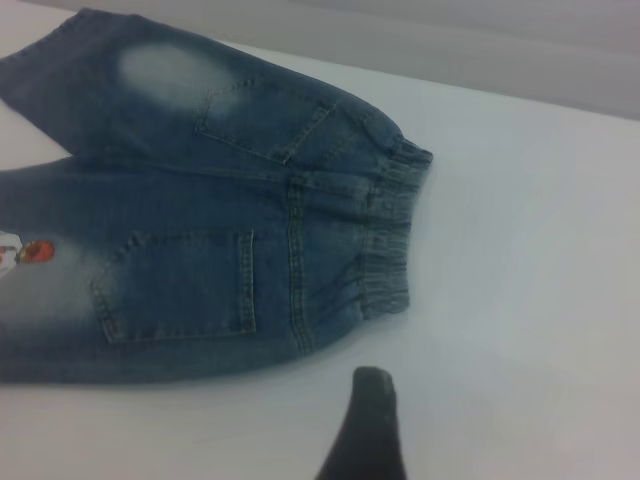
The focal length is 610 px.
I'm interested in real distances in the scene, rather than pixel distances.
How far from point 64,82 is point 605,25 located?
642mm

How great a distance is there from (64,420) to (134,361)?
0.212 feet

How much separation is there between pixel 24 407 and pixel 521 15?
2.249 ft

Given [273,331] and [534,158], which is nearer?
[273,331]

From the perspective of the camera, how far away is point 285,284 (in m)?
0.521

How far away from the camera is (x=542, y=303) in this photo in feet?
1.782

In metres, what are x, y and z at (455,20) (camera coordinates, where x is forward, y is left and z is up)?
(0.768, -0.176, 0.282)

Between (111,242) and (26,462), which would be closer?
(26,462)

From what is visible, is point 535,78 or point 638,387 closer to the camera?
point 638,387

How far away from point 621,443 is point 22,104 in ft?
2.208

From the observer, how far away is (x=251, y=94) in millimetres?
721

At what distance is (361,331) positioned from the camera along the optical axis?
51.8 cm

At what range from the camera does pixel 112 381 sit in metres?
0.479

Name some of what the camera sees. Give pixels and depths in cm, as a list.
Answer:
- waistband (392,235): 55.9 cm

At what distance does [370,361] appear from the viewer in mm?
501

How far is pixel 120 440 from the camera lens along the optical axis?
1.490ft

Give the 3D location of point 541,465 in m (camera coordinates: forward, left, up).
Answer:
(0.452, -0.167, -0.162)

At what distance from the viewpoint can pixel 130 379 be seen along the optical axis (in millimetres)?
480
